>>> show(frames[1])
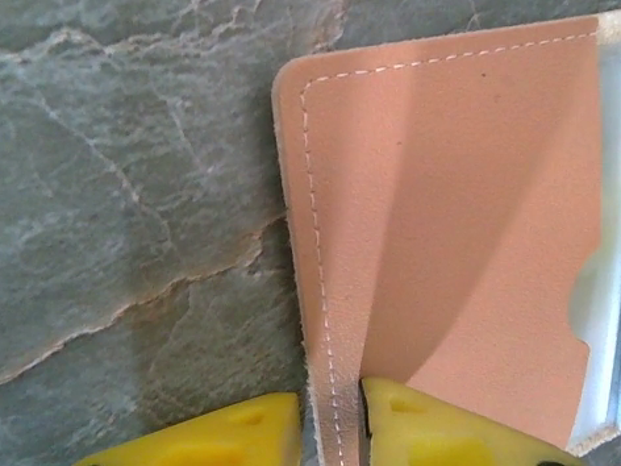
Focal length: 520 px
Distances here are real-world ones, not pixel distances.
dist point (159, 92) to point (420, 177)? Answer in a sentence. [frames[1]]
In the real scene, point (159, 92) and point (420, 177) are separated by 1.7 inches, point to point.
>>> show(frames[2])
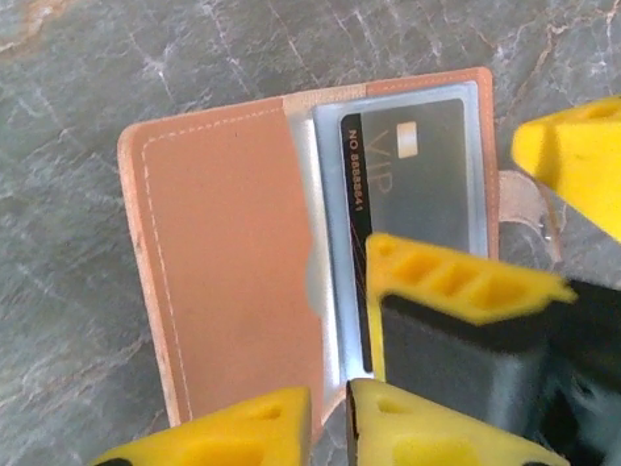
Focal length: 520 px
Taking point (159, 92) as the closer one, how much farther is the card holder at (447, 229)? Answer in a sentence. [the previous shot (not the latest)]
Subtracting the depth of point (159, 92) from that of the card holder at (447, 229) gives 0.9 inches.
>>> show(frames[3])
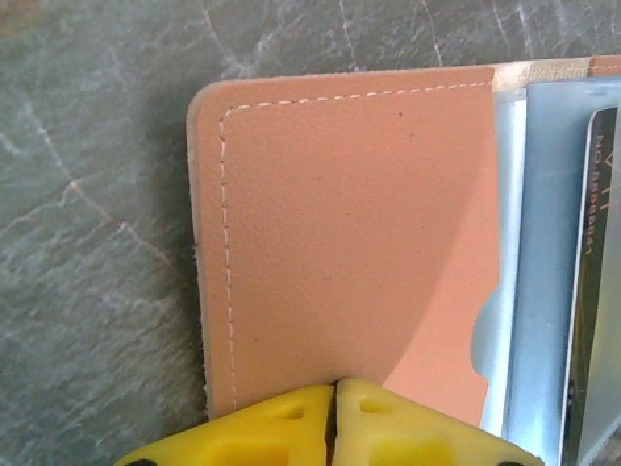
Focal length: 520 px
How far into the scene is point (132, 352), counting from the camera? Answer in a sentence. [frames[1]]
Seen from the camera, point (132, 352) lies at a depth of 3.1 inches.
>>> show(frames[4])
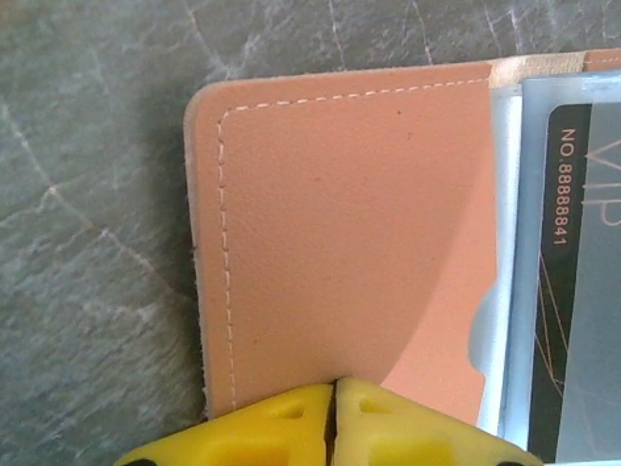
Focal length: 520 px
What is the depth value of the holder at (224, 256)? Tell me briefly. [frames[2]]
The holder at (224, 256) sits 5.8 inches from the camera.
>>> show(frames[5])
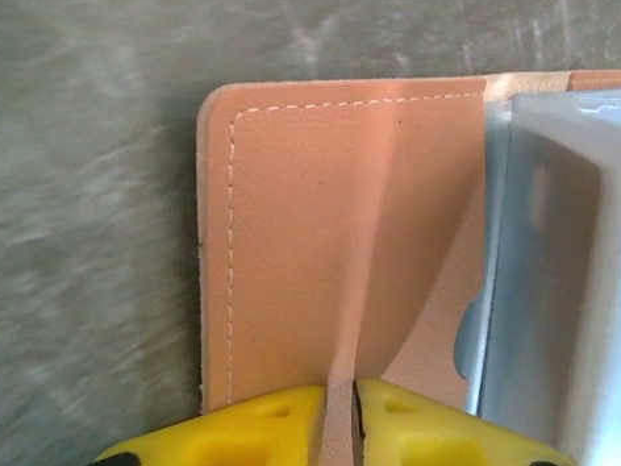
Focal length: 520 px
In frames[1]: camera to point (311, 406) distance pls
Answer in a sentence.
From where the picture was taken, point (311, 406) is about 3.7 inches away.
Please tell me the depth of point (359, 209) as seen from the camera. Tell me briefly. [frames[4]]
Point (359, 209) sits 3.2 inches from the camera.
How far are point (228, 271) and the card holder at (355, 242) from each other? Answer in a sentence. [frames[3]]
The straight-line distance between point (228, 271) and the card holder at (355, 242) is 0.9 inches.
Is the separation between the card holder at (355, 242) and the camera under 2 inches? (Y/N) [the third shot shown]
N
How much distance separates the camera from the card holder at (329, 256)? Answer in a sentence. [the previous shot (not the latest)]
From the lens, the card holder at (329, 256) is about 3.2 inches away.
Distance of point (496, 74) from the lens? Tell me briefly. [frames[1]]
The scene depth at point (496, 74) is 3.4 inches.
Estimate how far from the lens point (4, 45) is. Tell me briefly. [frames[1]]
Point (4, 45) is at a depth of 2.4 inches.
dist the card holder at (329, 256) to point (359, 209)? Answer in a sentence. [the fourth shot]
A straight line from the card holder at (329, 256) to point (359, 209) would be 0.3 inches long.
